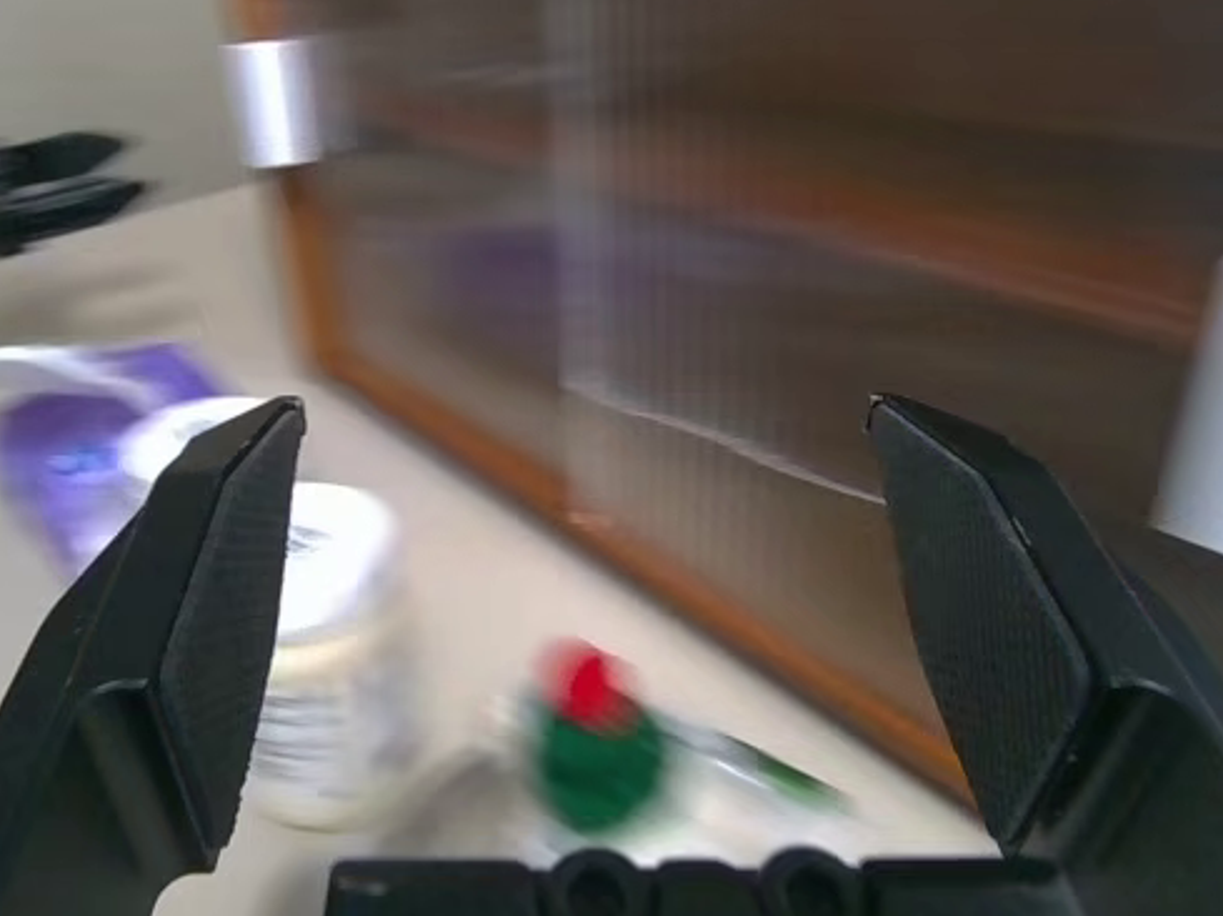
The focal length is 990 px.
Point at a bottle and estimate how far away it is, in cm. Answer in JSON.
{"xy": [318, 649], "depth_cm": 25.2}
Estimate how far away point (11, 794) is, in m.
0.061
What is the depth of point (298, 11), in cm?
41.6
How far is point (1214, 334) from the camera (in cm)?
19.5
